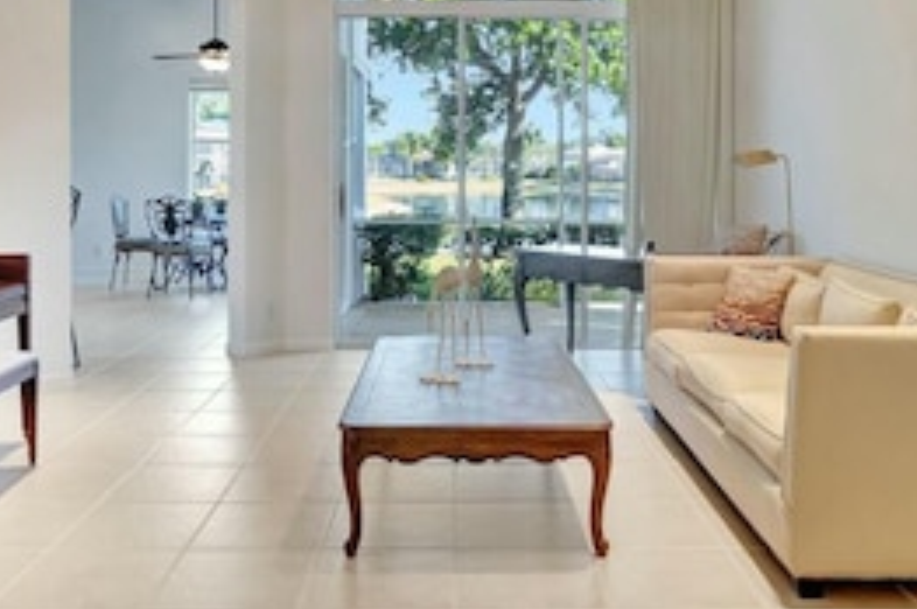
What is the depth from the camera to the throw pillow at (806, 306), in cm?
458.8
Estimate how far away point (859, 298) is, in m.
3.945
